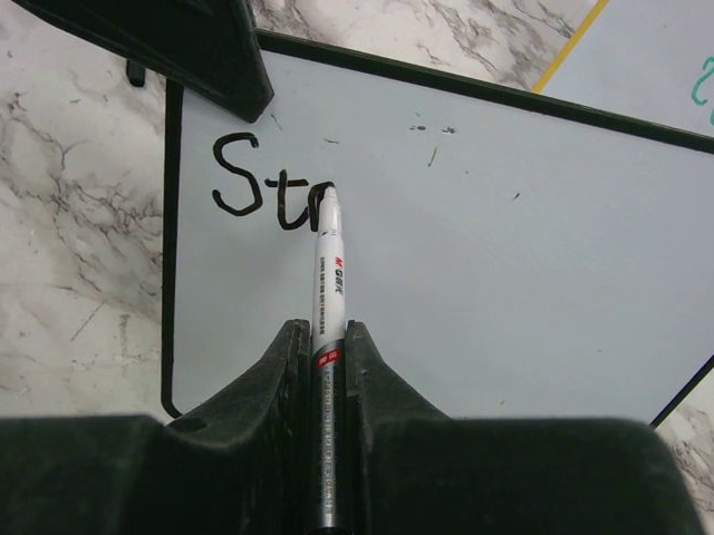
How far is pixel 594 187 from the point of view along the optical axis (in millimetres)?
209

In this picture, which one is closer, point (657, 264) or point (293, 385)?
point (293, 385)

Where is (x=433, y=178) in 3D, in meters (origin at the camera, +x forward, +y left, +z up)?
(0.200, -0.031, 0.036)

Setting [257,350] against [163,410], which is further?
[163,410]

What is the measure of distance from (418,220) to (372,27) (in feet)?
0.924

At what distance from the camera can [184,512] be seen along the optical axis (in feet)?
0.107

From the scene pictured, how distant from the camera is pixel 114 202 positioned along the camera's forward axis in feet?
1.037

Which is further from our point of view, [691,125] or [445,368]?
[691,125]

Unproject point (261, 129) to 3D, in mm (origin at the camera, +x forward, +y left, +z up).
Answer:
(182, 36, 52)

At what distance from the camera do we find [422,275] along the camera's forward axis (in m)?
0.227

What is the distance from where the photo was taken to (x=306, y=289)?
22.6cm

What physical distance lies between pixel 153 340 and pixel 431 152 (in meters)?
0.208

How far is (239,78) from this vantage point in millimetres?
163

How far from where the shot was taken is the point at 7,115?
1.032ft

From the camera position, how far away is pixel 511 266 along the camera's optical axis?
0.229m

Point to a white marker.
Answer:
[327, 269]

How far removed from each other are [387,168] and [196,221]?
82mm

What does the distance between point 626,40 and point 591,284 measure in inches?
9.29
